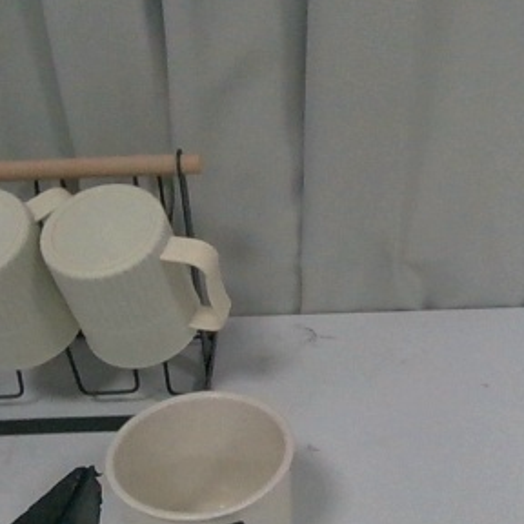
Question: With image x growing to the right, if the target is the small white mug located at (117,262) and the gripper is at the cup located at (199,468), is the error (target x minus gripper x) negative or positive?
Answer: Negative

Question: Which side of the image centre is crowded by the small white mug located at (117,262), right or left?
Answer: Left

